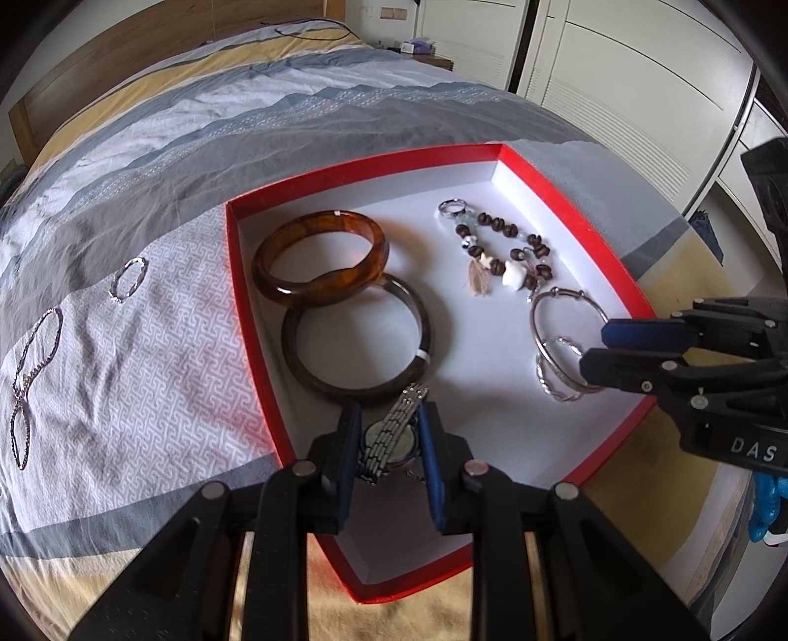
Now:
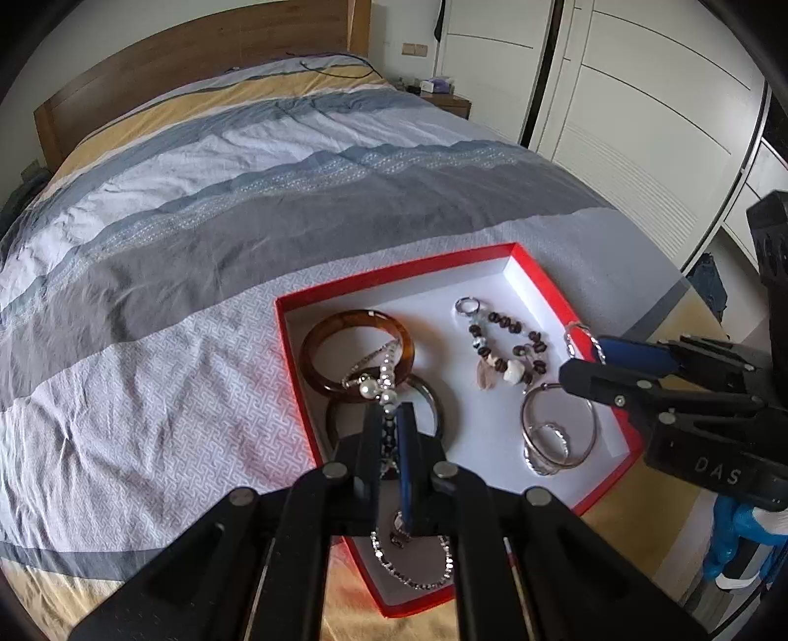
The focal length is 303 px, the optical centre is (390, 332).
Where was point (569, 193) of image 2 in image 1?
[557, 127]
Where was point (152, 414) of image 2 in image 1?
[102, 359]
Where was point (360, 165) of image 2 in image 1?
[333, 101]
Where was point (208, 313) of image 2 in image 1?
[162, 240]
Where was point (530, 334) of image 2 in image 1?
[528, 238]
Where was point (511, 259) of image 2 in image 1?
[500, 163]
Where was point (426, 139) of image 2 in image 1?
[404, 82]
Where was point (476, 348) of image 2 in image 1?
[466, 248]
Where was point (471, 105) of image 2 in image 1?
[453, 64]
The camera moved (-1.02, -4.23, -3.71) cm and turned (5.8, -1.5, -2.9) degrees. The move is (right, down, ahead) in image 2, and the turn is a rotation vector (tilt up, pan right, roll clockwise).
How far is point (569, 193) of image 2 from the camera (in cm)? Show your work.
Same point in image 1: (557, 127)
Lens distortion: too large to triangulate
Depth: about 40.8 cm
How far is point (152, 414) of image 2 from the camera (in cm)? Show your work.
Same point in image 1: (102, 359)
Lens distortion: too large to triangulate
Depth: about 17.0 cm
